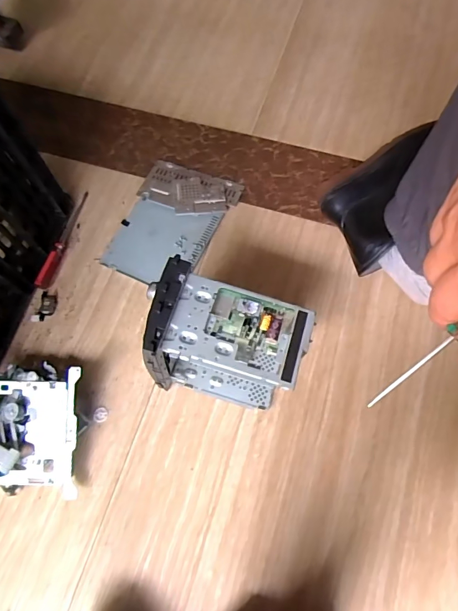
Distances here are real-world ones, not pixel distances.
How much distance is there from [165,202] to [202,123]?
19.8 cm

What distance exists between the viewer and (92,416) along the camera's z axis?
0.614m

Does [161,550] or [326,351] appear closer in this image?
[161,550]

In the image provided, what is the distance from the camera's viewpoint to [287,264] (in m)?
0.691

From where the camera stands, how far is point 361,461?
569 mm

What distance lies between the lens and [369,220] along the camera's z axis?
0.644m

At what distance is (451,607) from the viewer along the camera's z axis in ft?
1.712

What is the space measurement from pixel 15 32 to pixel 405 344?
3.297 feet

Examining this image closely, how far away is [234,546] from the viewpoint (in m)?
0.547

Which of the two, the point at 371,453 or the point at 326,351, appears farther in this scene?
the point at 326,351

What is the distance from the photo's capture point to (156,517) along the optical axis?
561mm

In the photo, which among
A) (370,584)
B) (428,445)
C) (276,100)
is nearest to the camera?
(370,584)

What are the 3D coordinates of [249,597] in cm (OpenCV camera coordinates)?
(2.7, 37.9, 52.6)

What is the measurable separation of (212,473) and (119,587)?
186 mm

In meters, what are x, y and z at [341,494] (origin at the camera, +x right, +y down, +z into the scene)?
(0.155, 0.261, 0.559)

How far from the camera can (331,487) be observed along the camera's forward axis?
0.562 m

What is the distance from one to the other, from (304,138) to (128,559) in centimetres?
75.6

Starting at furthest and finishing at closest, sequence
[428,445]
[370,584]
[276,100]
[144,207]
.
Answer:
[276,100] > [144,207] > [428,445] > [370,584]

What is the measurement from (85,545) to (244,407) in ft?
0.944

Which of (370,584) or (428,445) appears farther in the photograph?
(428,445)

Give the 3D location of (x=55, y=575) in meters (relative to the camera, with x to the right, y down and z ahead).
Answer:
(-0.235, 0.367, 0.549)

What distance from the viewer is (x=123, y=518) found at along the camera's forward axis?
0.562 m

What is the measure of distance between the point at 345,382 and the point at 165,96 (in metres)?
0.662
